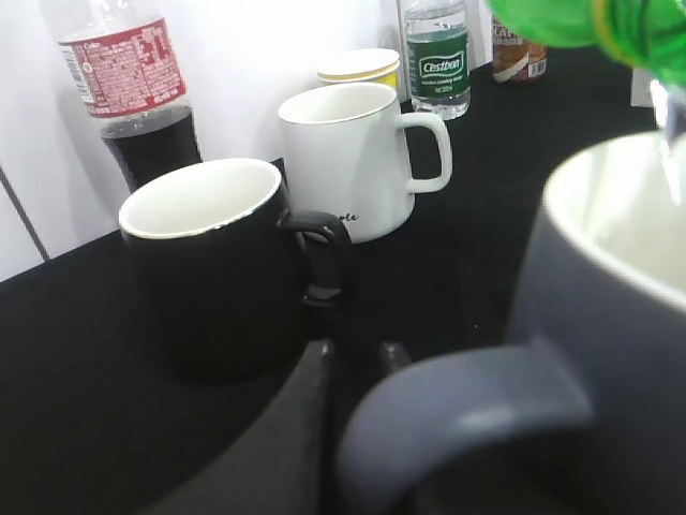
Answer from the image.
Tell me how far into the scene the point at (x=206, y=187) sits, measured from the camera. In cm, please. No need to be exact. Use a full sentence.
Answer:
From the lens, the point at (x=206, y=187) is about 29 centimetres away.
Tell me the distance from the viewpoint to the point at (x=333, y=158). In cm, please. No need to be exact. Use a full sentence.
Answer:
The depth of the point at (x=333, y=158) is 33 centimetres.
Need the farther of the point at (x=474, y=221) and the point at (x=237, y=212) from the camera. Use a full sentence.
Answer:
In terms of distance to the camera, between the point at (x=474, y=221) and the point at (x=237, y=212) the larger belongs to the point at (x=474, y=221).
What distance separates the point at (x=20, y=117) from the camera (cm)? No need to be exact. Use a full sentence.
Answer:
The point at (x=20, y=117) is at a depth of 36 centimetres.
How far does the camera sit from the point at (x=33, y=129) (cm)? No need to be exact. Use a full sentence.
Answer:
In this image, the depth of the point at (x=33, y=129) is roughly 37 centimetres.
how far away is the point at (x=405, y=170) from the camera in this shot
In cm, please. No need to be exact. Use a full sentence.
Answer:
Along the camera's viewing axis, the point at (x=405, y=170) is 36 centimetres out.
